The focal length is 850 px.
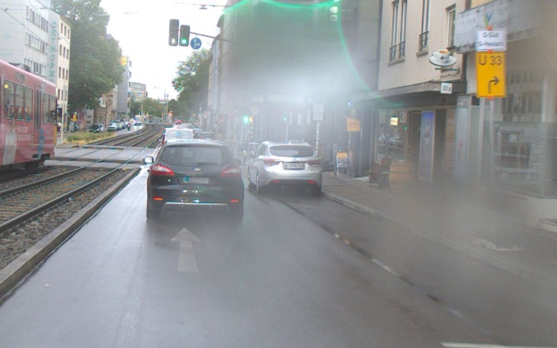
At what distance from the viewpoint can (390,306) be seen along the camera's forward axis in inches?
325

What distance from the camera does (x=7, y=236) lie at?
1275 cm

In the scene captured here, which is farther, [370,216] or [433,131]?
[433,131]

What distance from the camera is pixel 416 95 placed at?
2189cm

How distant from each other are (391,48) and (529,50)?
12.7m

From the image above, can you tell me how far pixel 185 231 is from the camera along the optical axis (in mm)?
14239

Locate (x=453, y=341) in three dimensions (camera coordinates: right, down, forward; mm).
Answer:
(1406, 1286, 7097)

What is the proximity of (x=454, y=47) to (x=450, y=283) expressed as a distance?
952 cm

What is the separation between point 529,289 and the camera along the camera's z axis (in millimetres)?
9795

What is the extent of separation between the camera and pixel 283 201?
76.9 feet

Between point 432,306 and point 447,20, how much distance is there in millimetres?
14081

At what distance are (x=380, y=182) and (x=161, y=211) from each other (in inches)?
575

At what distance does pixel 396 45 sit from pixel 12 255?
20.4 meters

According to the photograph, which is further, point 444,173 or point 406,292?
point 444,173

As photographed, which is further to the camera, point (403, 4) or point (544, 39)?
point (403, 4)

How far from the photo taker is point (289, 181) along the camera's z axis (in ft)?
77.5

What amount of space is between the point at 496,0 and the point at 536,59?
2.68 meters

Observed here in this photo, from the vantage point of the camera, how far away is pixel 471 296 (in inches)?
362

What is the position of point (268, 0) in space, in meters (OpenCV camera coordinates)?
(-0.72, -11.99, 61.11)

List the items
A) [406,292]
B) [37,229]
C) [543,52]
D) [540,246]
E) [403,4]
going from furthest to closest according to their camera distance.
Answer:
[403,4]
[543,52]
[37,229]
[540,246]
[406,292]

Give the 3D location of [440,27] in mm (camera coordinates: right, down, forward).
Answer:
(4149, -3620, 22194)

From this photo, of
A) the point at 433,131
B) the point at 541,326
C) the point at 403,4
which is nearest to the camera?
the point at 541,326

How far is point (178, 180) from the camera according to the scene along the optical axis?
14.6 metres
